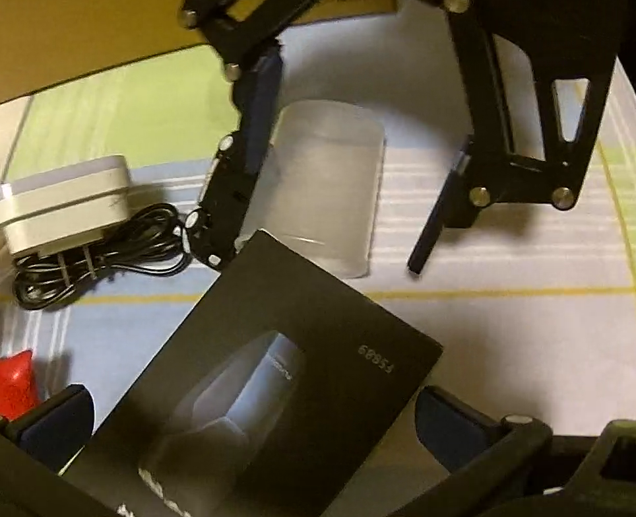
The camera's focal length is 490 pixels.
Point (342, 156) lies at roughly 9.1 inches from the camera.
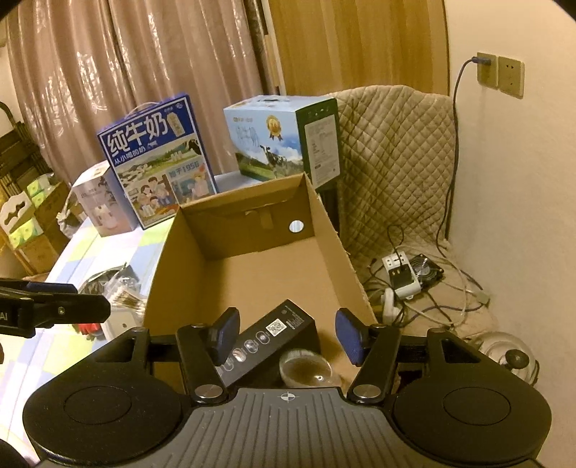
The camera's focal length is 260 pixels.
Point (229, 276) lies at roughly 18.1 inches from the camera.
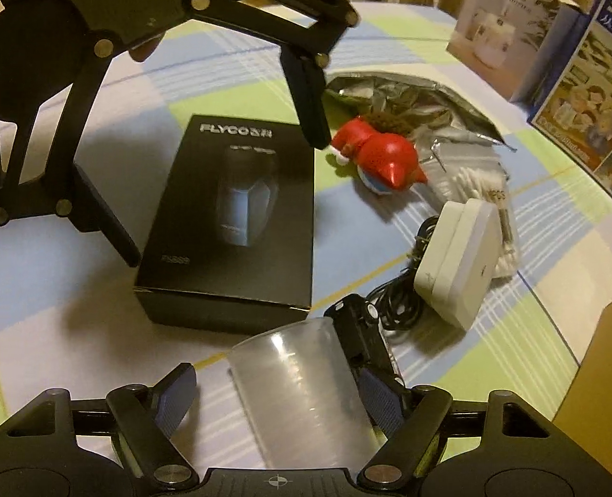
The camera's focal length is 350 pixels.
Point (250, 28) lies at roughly 4.8 inches from the camera.
